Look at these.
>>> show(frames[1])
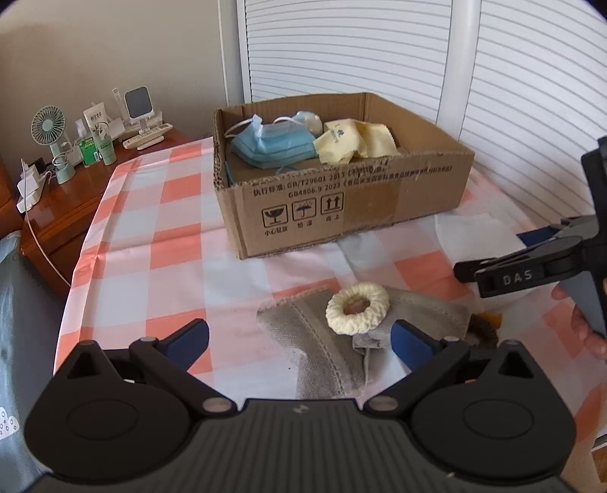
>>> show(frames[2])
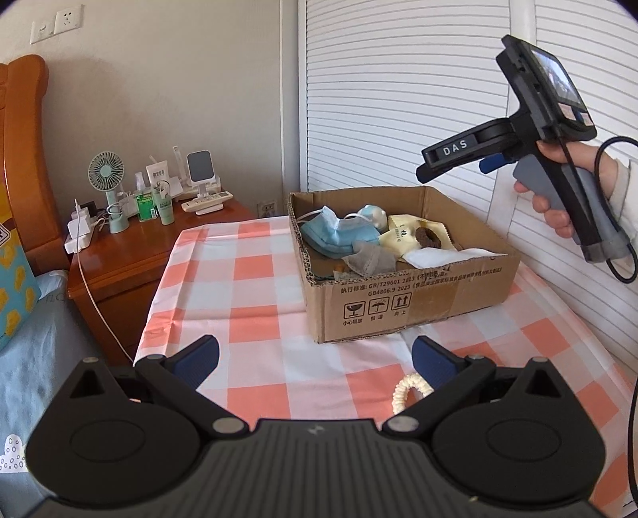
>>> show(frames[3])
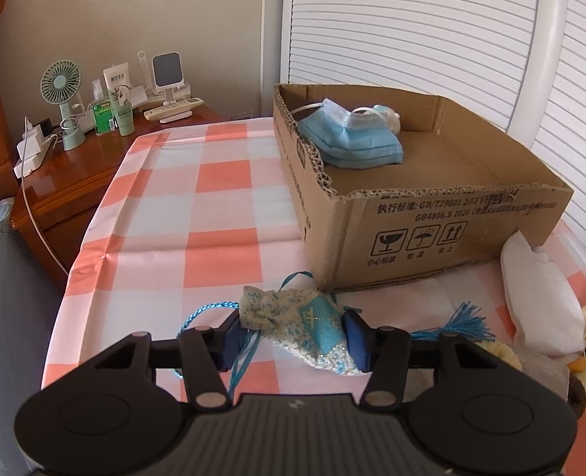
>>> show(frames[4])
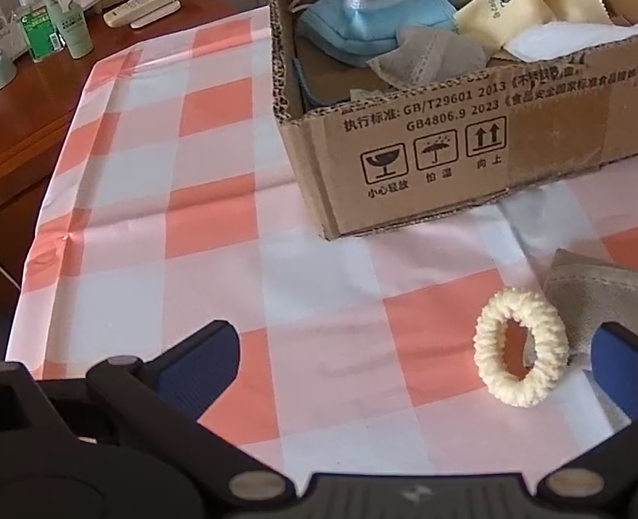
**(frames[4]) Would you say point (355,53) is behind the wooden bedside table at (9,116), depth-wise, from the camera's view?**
no

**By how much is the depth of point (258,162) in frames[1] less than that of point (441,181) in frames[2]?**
30.2 centimeters

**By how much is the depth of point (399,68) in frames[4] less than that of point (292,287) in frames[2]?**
10.1 centimeters

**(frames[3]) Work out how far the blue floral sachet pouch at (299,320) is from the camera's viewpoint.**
13.5 centimeters

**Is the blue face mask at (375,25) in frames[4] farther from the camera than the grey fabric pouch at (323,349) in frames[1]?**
yes

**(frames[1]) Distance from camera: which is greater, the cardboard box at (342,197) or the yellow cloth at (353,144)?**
the yellow cloth

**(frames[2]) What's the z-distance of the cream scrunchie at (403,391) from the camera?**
22.9 centimeters

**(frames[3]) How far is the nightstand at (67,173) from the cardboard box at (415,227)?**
57.0 centimeters

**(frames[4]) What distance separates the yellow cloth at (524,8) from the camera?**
31.5 centimeters

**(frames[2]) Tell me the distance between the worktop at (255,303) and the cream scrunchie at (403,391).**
20.1 centimeters

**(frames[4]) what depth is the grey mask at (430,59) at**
27.7 centimeters

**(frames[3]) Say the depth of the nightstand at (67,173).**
41.1 centimeters

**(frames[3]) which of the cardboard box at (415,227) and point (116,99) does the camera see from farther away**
point (116,99)

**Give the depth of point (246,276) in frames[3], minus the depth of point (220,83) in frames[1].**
-67.7 centimeters

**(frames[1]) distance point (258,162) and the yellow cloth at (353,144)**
11.9 centimeters

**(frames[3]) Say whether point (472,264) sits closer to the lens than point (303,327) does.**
no

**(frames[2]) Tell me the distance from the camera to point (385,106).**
67.1 centimeters

